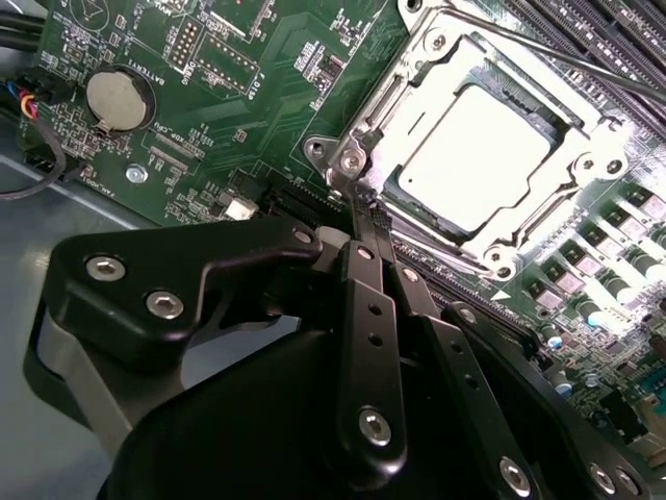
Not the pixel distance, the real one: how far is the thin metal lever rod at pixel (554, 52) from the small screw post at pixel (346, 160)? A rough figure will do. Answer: Just about 0.07 metres.
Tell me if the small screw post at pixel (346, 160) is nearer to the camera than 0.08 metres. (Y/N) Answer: N.
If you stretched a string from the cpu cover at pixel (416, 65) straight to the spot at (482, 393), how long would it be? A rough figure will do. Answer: 0.10 metres or so.
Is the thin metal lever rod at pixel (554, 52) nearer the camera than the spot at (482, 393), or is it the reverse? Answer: The closer one is the spot at (482, 393).
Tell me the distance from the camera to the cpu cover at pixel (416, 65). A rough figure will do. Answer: 0.13 metres from the camera.
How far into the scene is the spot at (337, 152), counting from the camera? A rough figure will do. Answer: It's roughly 0.15 metres from the lens.
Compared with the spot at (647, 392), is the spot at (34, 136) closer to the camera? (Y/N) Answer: Y.
